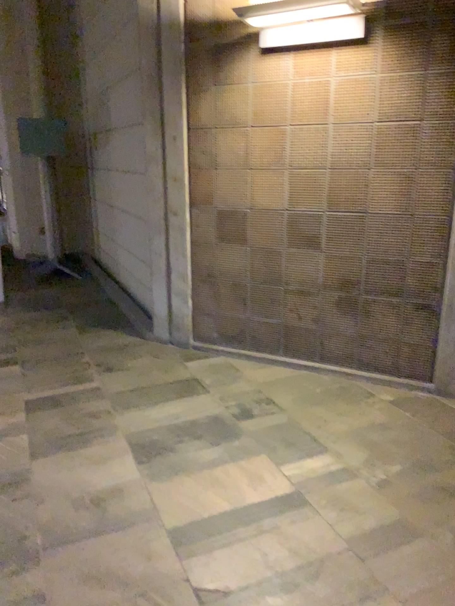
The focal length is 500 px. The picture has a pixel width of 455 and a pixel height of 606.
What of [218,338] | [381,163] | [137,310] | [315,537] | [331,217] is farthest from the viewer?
[137,310]

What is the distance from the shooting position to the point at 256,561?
5.91 ft

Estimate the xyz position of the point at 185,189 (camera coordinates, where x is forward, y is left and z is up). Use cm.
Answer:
(347, 29, 74)

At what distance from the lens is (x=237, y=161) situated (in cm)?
327

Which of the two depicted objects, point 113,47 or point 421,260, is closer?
point 421,260

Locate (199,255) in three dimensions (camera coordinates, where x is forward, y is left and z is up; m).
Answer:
(3.57, 0.19, 0.29)

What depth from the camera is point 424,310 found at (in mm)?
2982

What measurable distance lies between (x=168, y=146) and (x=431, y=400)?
2327 millimetres

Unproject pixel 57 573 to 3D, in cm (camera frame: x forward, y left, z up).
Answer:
(175, 59, -96)

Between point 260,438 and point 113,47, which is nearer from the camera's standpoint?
point 260,438

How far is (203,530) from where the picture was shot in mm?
1948

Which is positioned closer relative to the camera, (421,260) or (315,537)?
(315,537)

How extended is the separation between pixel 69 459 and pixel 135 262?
2569mm

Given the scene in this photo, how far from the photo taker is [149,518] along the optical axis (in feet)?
6.59

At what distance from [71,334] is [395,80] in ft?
9.63

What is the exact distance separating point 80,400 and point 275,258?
150 cm

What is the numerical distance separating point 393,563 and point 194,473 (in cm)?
91

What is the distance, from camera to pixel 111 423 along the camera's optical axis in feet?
8.93

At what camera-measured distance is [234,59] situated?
10.2 feet

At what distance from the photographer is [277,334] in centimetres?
346

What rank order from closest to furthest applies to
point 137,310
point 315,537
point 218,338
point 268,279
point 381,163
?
1. point 315,537
2. point 381,163
3. point 268,279
4. point 218,338
5. point 137,310

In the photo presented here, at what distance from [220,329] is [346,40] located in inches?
78.5

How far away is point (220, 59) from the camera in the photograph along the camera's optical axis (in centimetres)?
315
